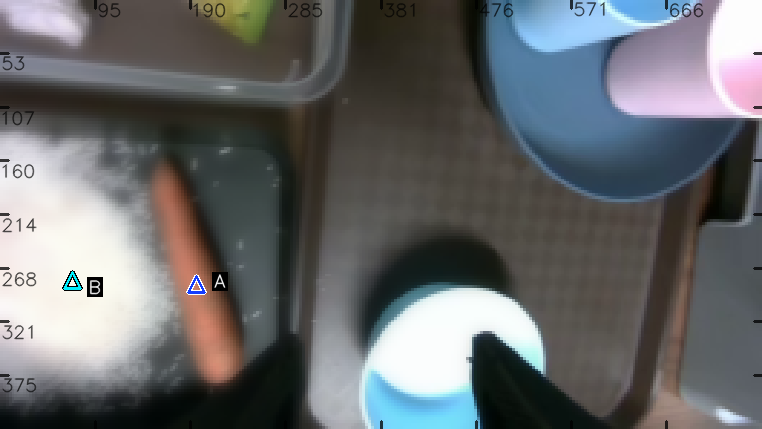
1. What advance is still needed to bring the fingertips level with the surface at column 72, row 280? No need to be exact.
About 11 cm.
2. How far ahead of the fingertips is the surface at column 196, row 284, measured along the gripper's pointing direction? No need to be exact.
About 11 cm.
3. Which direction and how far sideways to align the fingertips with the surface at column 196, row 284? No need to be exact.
Left by 11 cm.
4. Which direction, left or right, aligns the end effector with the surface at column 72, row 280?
Left.
